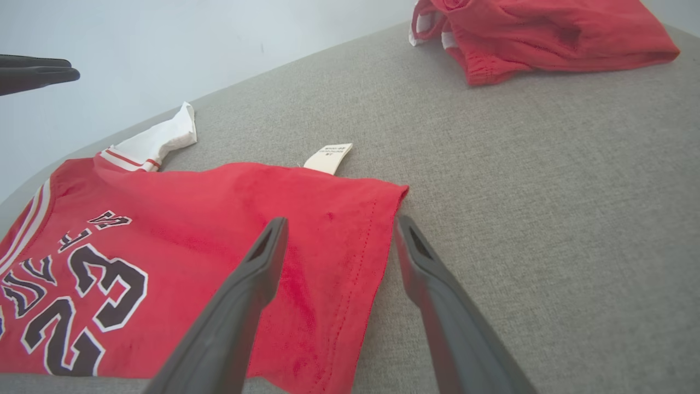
Along the optical axis, the spot at x=194, y=145 is offset behind the spot at x=348, y=122 by fifty-nine millimetres.
The 3D distance between the spot at x=635, y=263 and the spot at x=644, y=148 comes to seventy-four millimetres.
The spot at x=421, y=248 sits ninety-three millimetres from the camera.
Taking the spot at x=389, y=213 as the reference, the spot at x=205, y=88 is farther away by four hundred thirty millimetres.
The depth of the spot at x=635, y=263 is one hundred nine millimetres.
The segment joining the spot at x=389, y=213 and the spot at x=421, y=248 has a length of fifty millimetres.
From where the picture was taken, the spot at x=644, y=148 is about one hundred thirty-seven millimetres away.
